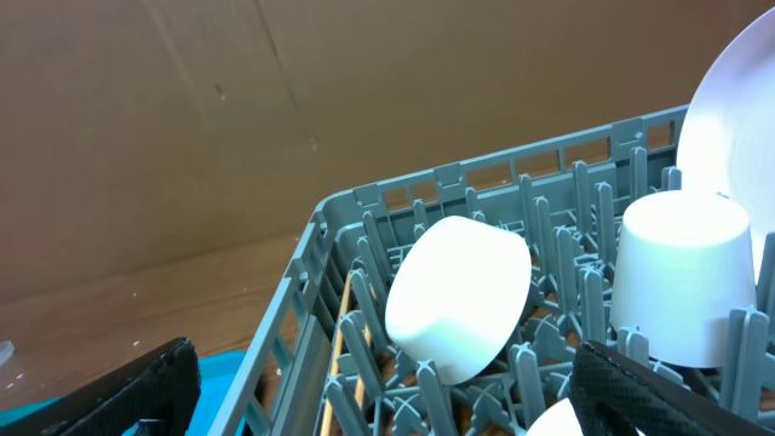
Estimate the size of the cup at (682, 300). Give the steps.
Real size ≈ 10.0 cm
Opposite edges: (674, 363), (698, 193)
Size in pixels = √((698 - 674)² + (363 - 193)²) = 172 px
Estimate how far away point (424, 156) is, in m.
0.591
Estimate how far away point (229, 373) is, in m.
0.382
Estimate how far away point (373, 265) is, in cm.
36.5
